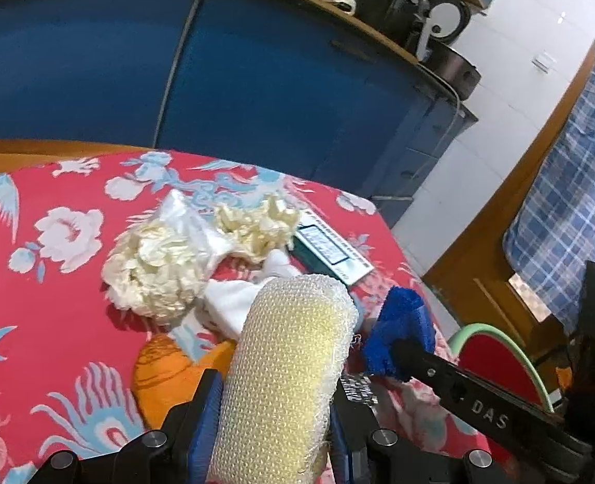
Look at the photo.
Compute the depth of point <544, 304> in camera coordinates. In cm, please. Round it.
109 cm
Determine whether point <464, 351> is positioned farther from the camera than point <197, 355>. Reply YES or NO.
YES
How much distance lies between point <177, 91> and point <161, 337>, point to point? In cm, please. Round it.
48 cm
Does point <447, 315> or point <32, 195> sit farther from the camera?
point <447, 315>
